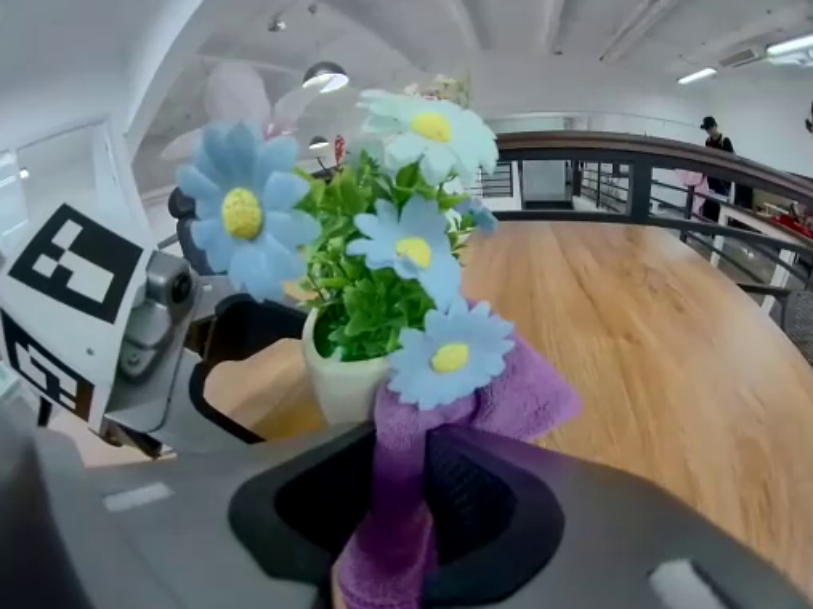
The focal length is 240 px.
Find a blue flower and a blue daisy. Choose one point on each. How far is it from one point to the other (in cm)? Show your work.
Blue flower: pixel (449, 359), depth ≈ 9.4 cm
Blue daisy: pixel (409, 244), depth ≈ 8.9 cm
Offset in the image plane ≈ 4.8 cm
Depth offset = 9.4 - 8.9 = 0.5 cm
Distance = sqrt(offset in the image plane^2 + depth offset^2) = sqrt(4.8^2 + 0.5^2) = 4.8 cm
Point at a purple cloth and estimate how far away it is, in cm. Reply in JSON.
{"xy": [542, 398], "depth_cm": 9.1}
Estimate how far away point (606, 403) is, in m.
0.136
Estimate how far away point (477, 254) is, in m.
0.423
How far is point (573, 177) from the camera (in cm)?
399.3
